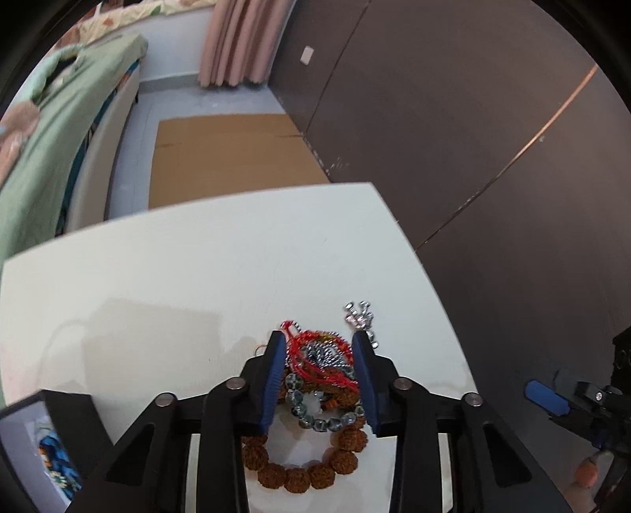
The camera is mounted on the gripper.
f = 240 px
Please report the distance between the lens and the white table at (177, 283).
Roughly 15.6 cm.
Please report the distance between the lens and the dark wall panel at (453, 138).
Roughly 45.5 cm.
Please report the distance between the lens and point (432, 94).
Roughly 44.9 cm.
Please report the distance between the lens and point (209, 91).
Roughly 104.3 cm.
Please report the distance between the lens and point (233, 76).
Roughly 99.6 cm.
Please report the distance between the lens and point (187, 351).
Roughly 13.9 cm.
